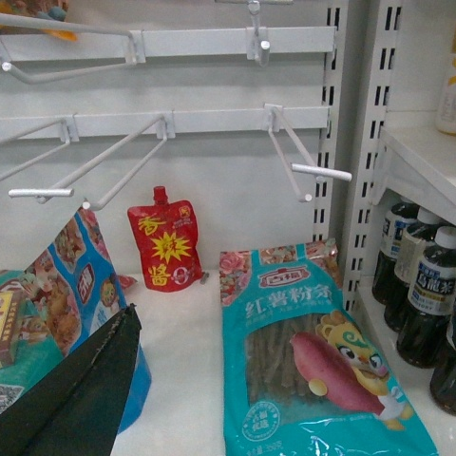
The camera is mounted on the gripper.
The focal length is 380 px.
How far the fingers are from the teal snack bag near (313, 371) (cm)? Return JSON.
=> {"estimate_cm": 34.2}
